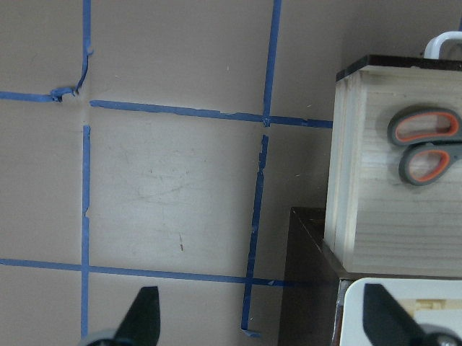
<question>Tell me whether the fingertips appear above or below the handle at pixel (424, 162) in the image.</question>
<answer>below</answer>
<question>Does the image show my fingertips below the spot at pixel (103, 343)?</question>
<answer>no</answer>
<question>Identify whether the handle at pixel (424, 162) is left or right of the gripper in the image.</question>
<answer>right</answer>
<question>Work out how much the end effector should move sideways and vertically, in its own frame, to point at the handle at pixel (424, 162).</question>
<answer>right 186 millimetres, up 50 millimetres</answer>
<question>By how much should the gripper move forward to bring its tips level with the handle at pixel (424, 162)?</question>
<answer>roughly 191 millimetres</answer>
